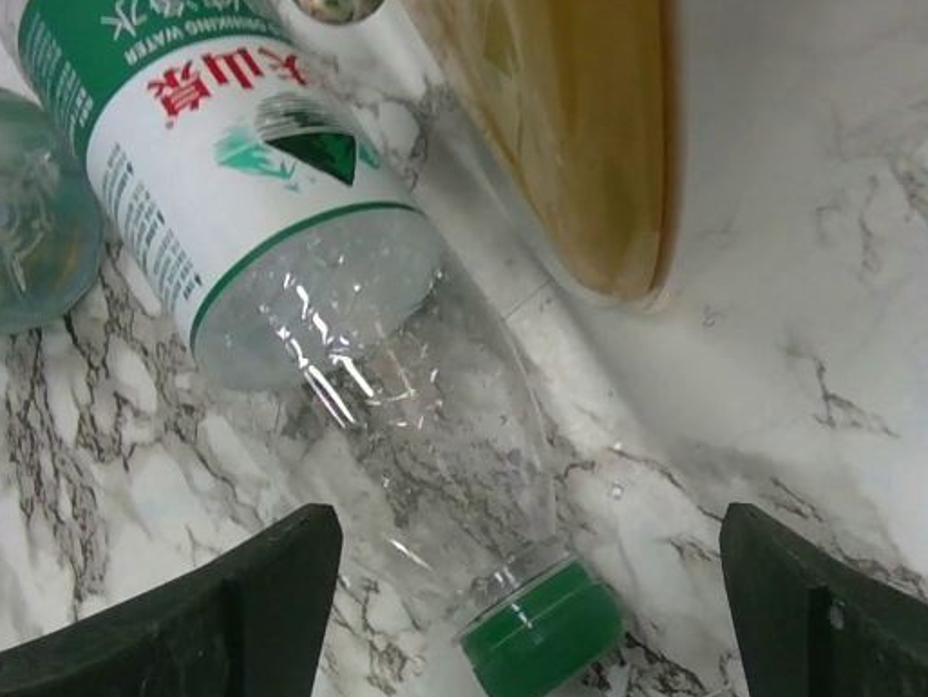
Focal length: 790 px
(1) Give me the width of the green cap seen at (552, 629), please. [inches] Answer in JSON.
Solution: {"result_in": 0.7}
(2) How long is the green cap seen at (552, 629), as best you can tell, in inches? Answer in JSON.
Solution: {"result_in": 1.2}
